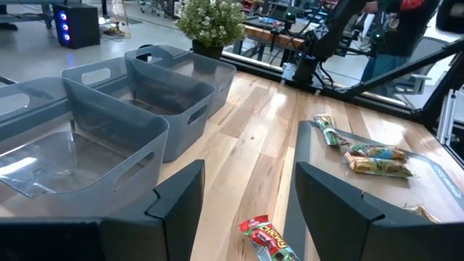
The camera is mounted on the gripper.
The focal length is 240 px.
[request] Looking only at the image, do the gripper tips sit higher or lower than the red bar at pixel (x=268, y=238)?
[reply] Higher.
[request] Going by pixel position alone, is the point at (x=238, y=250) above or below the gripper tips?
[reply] Below.
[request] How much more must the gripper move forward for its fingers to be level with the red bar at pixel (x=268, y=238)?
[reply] About 9 cm.
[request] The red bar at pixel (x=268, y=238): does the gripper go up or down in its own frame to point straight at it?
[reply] Down.
